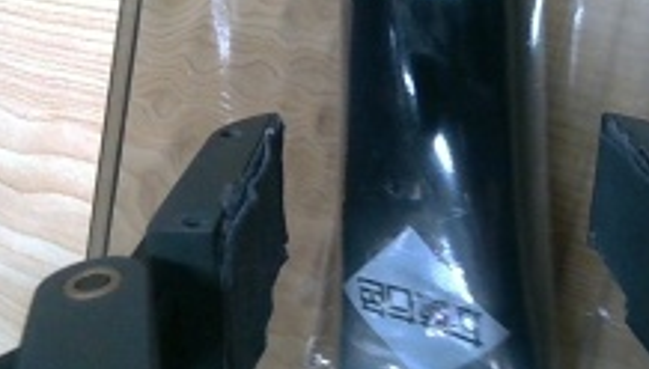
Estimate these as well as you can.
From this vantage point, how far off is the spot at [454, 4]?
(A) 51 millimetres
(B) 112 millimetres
B
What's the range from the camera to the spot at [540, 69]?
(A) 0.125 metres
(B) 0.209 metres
A
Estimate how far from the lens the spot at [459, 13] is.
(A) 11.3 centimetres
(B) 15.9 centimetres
A
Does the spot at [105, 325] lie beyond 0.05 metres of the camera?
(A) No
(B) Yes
B
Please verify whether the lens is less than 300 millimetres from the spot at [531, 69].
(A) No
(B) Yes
B
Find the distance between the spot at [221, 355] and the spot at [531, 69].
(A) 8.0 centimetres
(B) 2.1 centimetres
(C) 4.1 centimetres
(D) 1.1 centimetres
A
